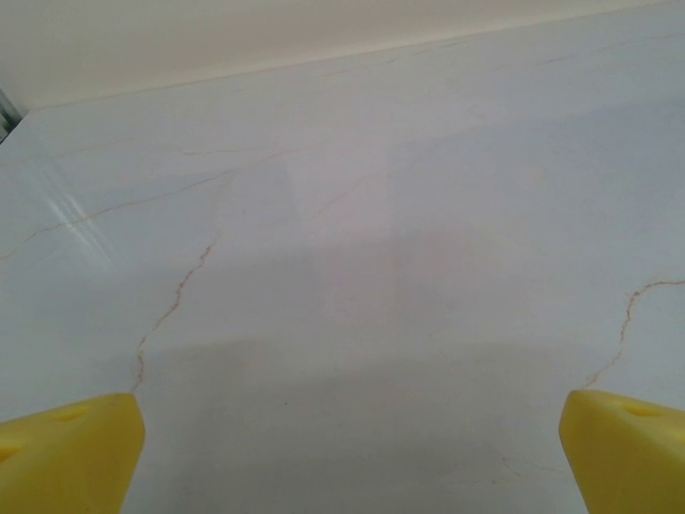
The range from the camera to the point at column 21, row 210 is 11.5 inches.
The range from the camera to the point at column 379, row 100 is 13.0 inches.
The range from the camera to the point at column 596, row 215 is 8.6 inches.
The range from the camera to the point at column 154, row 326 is 8.1 inches.
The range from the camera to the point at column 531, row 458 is 5.7 inches.
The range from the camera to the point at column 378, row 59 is 15.0 inches.
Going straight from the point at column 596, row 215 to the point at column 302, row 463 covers 7.4 inches.
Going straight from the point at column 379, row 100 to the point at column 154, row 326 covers 9.2 inches.
